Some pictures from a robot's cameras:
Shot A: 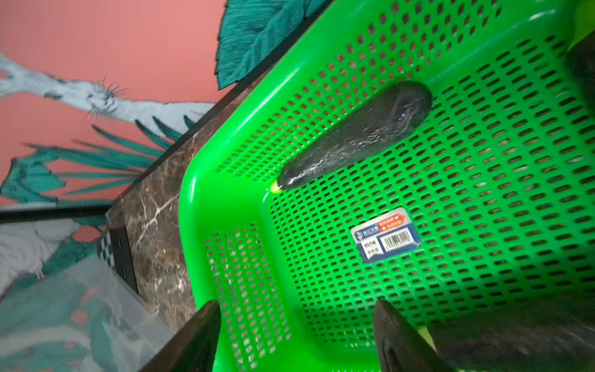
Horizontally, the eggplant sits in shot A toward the right.
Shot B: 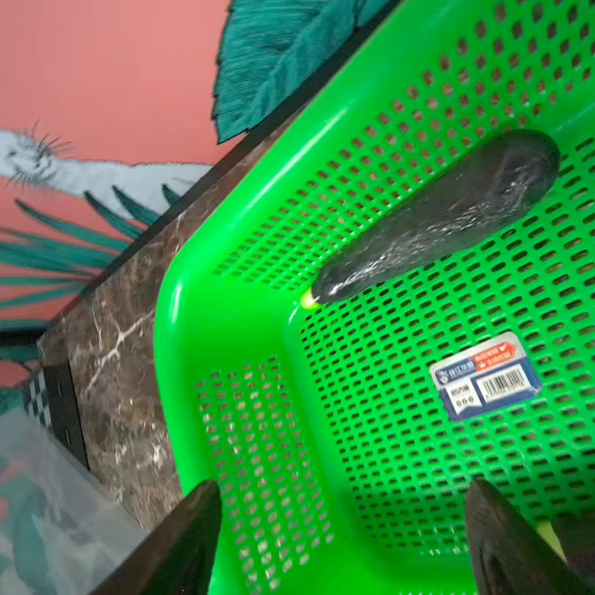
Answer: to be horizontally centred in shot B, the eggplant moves left.
